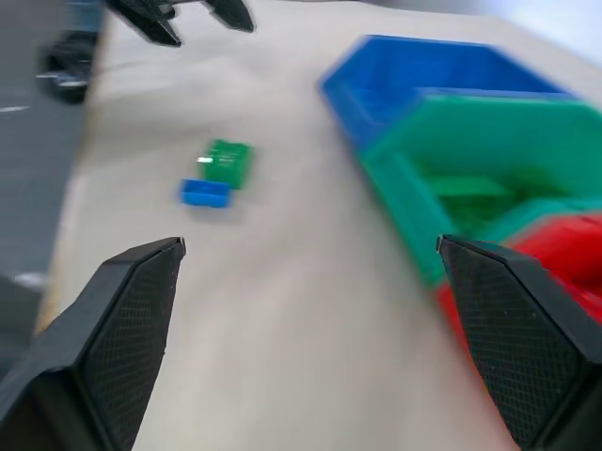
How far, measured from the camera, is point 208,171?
267 millimetres

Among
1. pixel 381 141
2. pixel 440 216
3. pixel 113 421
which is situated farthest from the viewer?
pixel 381 141

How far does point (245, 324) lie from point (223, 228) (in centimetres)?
7.5

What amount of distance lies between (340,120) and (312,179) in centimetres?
6.2

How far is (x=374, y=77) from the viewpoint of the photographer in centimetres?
35.7

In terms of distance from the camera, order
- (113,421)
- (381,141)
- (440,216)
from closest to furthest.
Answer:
(113,421)
(440,216)
(381,141)

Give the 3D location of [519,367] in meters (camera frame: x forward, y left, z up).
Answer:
(0.068, -0.042, -0.027)

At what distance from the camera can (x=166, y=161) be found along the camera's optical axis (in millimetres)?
292

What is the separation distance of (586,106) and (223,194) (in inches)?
10.63

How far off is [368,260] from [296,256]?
1.83 inches

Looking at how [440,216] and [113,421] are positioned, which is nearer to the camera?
[113,421]

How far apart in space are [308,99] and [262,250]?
0.23 meters

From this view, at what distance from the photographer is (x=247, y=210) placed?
0.869 feet

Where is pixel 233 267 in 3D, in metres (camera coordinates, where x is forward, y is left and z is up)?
(0.226, 0.038, -0.026)

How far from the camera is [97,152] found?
11.37 inches

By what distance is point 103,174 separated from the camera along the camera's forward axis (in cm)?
27.1

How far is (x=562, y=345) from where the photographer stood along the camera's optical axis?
2.31 inches

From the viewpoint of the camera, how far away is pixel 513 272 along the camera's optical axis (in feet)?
0.24

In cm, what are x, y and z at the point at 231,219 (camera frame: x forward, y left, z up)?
(25.6, 4.4, 0.3)

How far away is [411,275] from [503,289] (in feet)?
0.55

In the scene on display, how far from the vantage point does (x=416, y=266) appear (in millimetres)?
241

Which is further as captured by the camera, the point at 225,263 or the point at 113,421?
the point at 225,263

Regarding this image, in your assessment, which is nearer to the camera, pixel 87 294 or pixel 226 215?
pixel 87 294
